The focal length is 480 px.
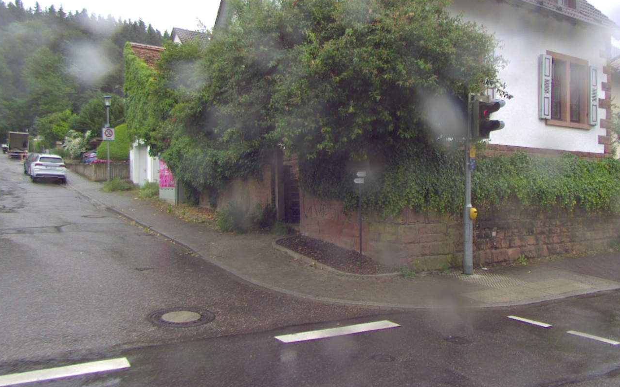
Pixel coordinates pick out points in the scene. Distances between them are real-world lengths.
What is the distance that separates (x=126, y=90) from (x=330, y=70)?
61.9 feet

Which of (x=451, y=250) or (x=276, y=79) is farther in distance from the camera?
(x=451, y=250)

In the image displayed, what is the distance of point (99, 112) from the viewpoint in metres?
46.5

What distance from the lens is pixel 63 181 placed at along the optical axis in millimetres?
25846

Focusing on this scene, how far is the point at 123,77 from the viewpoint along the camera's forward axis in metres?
23.7

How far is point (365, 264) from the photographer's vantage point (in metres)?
8.32

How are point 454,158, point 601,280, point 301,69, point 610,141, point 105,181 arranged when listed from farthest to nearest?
1. point 105,181
2. point 610,141
3. point 454,158
4. point 601,280
5. point 301,69

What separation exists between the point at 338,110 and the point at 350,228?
269cm

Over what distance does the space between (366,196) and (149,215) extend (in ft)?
24.2

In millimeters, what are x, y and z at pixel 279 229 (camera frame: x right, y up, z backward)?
(-715, -779, -10860)

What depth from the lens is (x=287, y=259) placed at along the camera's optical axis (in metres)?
8.62

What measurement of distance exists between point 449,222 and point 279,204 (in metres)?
4.20

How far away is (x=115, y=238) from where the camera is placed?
77.8 ft

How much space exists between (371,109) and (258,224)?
14.8ft

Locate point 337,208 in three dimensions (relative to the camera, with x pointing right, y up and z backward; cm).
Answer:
(55, -29, -959)

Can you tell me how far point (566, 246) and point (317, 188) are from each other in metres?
5.79

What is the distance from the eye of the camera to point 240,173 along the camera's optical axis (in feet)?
41.4

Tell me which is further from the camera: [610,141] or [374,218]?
[610,141]

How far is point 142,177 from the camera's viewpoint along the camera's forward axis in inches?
894

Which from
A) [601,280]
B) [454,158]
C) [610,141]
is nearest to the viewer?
[601,280]

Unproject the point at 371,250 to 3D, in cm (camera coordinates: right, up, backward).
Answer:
(110, -100, -883)

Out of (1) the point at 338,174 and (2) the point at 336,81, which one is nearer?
(2) the point at 336,81

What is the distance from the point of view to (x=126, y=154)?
29349 millimetres
